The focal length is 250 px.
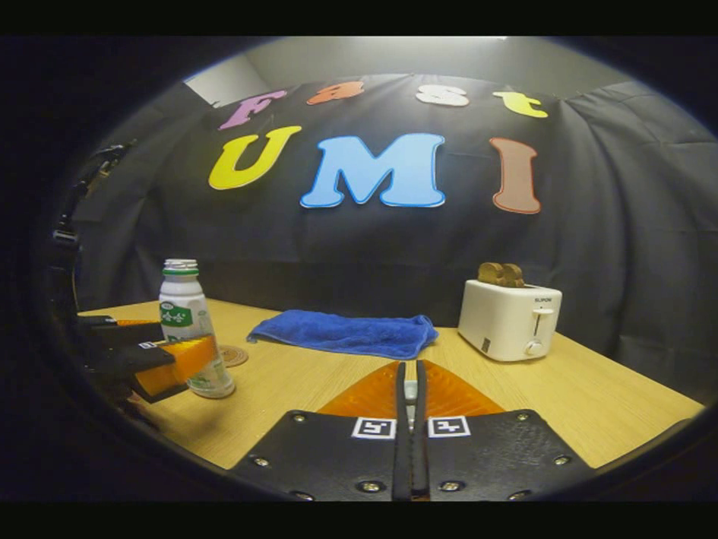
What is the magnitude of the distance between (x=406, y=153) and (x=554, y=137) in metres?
0.517

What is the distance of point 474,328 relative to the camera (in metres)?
0.425

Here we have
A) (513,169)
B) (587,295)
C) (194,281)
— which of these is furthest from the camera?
(513,169)

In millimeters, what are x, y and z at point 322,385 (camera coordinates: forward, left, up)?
(286, 54, -173)

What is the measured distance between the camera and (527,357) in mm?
300

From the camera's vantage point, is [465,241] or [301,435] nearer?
[301,435]

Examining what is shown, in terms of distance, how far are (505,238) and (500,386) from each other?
0.416m

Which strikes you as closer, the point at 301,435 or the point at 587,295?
the point at 301,435

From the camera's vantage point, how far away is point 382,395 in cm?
9.5

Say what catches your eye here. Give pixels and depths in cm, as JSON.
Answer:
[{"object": "towel", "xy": [348, 334], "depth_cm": 43.3}, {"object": "coaster", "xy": [233, 356], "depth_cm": 33.5}, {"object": "bottle", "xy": [191, 330], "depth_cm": 18.5}]

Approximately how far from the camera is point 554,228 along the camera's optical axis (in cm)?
47.8

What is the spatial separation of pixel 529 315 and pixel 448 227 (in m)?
0.313

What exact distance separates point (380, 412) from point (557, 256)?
2.162 feet

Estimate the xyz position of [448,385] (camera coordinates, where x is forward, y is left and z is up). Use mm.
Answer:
(98, -41, -64)

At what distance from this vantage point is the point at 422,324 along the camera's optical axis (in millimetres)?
476

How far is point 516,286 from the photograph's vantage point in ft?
1.218

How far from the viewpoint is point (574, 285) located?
0.437m

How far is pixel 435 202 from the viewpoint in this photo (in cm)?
54.2
